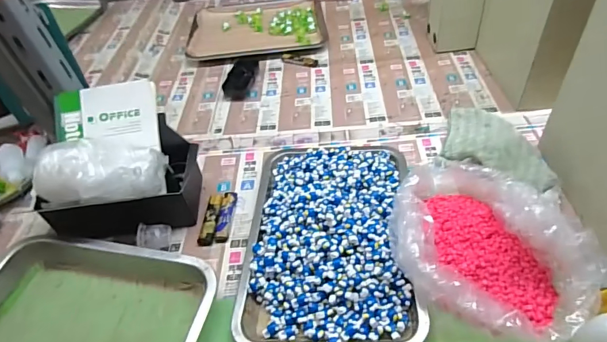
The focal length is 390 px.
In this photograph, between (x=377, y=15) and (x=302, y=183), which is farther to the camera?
(x=377, y=15)

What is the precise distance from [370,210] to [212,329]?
23.3cm

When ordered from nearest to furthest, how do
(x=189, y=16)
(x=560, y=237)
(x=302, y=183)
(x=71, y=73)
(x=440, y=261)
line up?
(x=560, y=237) < (x=440, y=261) < (x=302, y=183) < (x=71, y=73) < (x=189, y=16)

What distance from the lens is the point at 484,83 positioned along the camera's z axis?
72.1 centimetres

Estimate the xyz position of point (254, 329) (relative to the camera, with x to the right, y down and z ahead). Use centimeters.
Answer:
(-5.5, 17.8, 44.7)

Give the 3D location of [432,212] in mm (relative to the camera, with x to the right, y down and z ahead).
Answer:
(166, 53, 498)

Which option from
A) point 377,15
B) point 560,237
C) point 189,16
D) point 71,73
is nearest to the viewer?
point 560,237

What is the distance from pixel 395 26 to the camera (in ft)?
3.013

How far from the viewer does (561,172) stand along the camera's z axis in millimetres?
541

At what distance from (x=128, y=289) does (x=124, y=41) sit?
0.695 meters

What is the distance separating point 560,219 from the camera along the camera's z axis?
39.2 centimetres

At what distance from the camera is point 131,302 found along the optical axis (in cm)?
49.5

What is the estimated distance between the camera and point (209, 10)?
105.5 centimetres

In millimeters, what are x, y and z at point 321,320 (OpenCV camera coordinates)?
(20, 165, 433)

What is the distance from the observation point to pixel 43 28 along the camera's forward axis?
571mm

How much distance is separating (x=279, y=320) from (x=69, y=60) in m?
0.497

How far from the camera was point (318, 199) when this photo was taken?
508 millimetres

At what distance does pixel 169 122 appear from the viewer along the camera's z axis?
759 mm

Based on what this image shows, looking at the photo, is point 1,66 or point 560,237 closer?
point 560,237

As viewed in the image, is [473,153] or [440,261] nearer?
[440,261]

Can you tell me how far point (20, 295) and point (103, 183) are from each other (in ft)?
0.558

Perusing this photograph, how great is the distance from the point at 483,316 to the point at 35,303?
521mm

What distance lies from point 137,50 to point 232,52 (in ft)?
0.738
